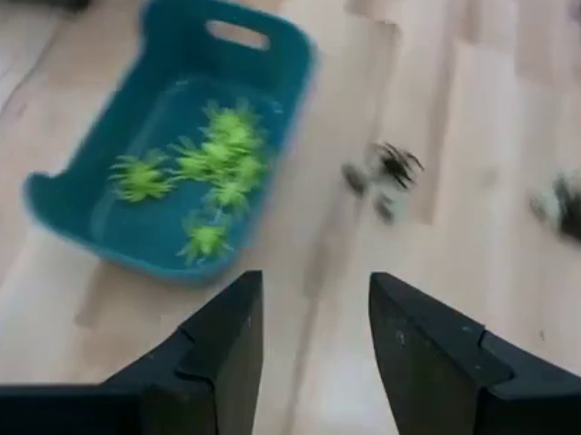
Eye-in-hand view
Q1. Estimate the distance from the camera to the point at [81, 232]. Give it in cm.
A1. Somewhere near 22.8 centimetres.

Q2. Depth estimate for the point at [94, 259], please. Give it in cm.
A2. Depth: 24.3 centimetres.

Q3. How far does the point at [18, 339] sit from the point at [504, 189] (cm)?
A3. Straight line: 28.8 centimetres.

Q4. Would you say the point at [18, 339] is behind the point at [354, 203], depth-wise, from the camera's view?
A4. No.

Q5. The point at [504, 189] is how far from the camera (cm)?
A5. The camera is 28.6 centimetres from the point at [504, 189].

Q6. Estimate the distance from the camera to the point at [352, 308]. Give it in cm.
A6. Approximately 24.6 centimetres.

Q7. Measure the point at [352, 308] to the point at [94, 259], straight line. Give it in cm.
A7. I'd say 14.2 centimetres.

